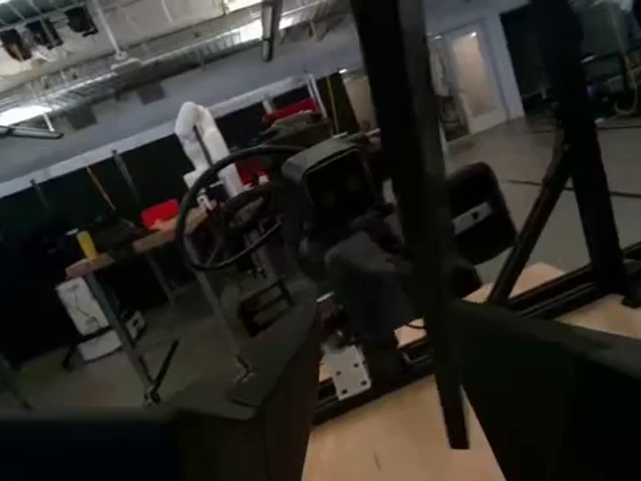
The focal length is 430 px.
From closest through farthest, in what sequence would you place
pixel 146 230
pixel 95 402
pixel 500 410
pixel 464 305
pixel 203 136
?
pixel 500 410 → pixel 464 305 → pixel 203 136 → pixel 146 230 → pixel 95 402

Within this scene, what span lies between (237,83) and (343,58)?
3.747ft

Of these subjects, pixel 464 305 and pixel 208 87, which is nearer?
pixel 464 305

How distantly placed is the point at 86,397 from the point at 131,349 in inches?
34.80

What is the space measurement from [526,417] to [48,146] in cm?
544.2

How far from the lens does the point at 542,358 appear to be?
0.068 m

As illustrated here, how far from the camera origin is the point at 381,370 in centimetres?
61.0

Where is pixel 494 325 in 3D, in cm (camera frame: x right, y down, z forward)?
(3.5, 1.7, 8.4)

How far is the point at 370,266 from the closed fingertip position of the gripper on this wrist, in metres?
0.131

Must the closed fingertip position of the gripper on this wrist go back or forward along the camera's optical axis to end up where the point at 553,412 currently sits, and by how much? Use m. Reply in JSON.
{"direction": "back", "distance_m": 0.046}

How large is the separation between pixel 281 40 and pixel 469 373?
16.146 ft

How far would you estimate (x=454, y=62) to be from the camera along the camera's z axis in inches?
178.27

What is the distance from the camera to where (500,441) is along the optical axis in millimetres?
79

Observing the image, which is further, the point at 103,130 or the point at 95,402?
the point at 103,130

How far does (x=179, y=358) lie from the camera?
3.240 meters

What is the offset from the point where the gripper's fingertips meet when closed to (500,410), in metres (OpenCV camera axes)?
(0.016, 0.012, -0.030)

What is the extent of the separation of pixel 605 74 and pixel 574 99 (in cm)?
528.8

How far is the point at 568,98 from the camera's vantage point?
21.56 inches

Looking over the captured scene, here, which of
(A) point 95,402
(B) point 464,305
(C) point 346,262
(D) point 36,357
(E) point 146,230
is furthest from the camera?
(D) point 36,357

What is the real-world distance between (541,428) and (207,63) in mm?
5012

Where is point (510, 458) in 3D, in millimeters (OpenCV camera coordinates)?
(34, 39, 75)

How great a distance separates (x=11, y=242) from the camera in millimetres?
4166

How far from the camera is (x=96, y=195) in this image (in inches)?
163.79

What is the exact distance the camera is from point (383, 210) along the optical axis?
284mm

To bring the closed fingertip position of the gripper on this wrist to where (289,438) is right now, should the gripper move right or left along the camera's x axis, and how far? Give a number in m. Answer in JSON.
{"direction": "left", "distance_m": 0.023}

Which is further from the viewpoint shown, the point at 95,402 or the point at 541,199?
the point at 95,402

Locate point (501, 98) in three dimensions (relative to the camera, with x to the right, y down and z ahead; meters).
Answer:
(1.972, -1.549, 4.572)
